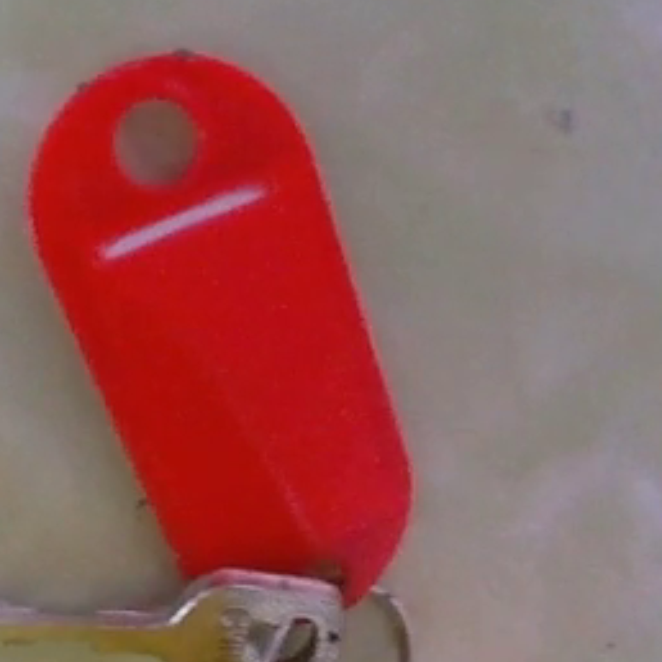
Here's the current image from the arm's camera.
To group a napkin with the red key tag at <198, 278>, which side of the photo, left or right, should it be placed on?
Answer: left
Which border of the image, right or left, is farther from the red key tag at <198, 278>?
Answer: right
